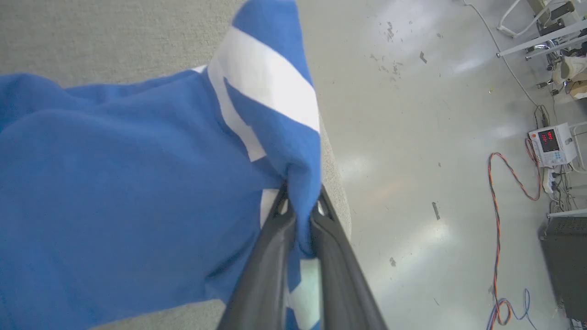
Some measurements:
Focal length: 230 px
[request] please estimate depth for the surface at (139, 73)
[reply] The depth is 0.177 m.
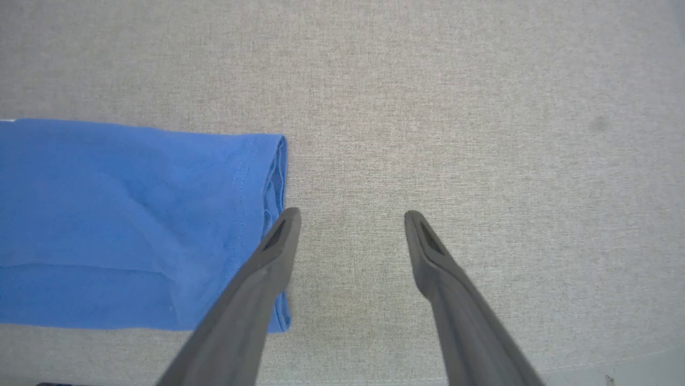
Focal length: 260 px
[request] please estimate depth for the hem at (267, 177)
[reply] The depth is 0.150 m.
